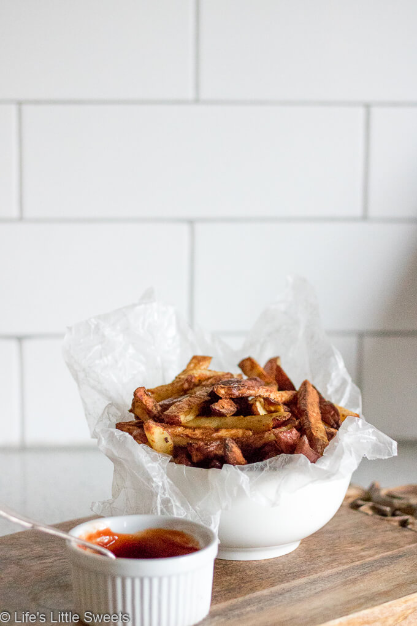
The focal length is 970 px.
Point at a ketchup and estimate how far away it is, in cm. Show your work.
Position in the image: (145, 543)
Opposite edges: (84, 538), (198, 544)
Apparent span = √((198 − 84)² + (544 − 538)²) = 114 px
True span ≈ 6.6 cm
Depth = focal length × true span / apparent span = 970 × 6.6 / 114 = 56.2 cm
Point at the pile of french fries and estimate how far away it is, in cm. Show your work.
Position in the image: (232, 415)
Opposite edges: (116, 425), (356, 415)
Apparent span = √((356 − 116)² + (425 − 415)²) = 240 px
True span ≈ 14.9 cm
Depth = focal length × true span / apparent span = 970 × 14.9 / 240 = 60.2 cm
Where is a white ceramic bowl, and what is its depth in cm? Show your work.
Position in the image: (266, 521)
Opposite edges: (190, 502), (332, 515)
Apparent span = √((332 − 190)² + (515 − 502)²) = 143 px
True span ≈ 8.8 cm
Depth = focal length × true span / apparent span = 970 × 8.8 / 143 = 59.7 cm
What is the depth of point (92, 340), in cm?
69.2
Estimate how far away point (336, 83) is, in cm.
91.3
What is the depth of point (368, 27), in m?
0.912
